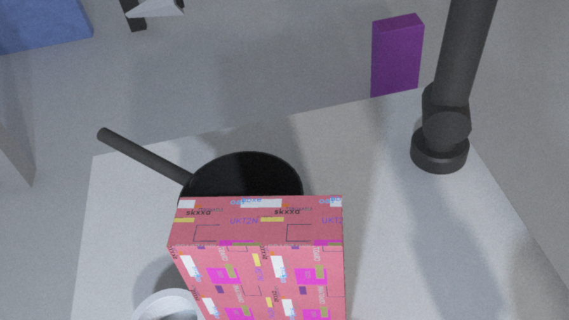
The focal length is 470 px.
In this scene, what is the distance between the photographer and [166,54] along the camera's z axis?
260.5 centimetres

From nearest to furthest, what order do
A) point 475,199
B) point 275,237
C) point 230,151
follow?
point 275,237
point 475,199
point 230,151

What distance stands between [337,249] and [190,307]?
0.270m

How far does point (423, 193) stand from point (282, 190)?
0.213 metres

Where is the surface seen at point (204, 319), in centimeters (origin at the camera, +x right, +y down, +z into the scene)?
(-9.5, 19.1, 56.4)

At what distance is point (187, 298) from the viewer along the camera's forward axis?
586mm

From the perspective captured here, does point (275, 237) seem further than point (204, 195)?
No

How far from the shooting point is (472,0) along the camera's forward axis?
0.537 metres

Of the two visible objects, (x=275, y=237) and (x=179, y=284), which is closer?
(x=275, y=237)

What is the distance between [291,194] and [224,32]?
7.134ft

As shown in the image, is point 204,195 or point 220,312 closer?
point 220,312

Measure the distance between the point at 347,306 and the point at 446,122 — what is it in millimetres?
287

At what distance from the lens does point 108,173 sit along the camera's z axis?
0.819m

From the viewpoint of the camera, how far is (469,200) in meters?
0.695

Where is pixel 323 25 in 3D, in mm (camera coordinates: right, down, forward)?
(218, -753, 2632)

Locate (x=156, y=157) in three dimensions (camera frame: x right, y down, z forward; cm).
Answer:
(-18.4, -0.4, 67.9)

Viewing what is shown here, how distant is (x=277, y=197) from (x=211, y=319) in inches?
7.55

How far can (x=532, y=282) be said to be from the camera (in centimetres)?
60.0

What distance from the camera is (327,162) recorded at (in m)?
0.778

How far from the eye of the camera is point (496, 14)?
8.229 feet

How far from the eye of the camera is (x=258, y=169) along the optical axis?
2.312 feet

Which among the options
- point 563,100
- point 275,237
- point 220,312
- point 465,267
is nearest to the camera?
point 275,237

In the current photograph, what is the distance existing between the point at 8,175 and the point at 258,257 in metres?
1.869
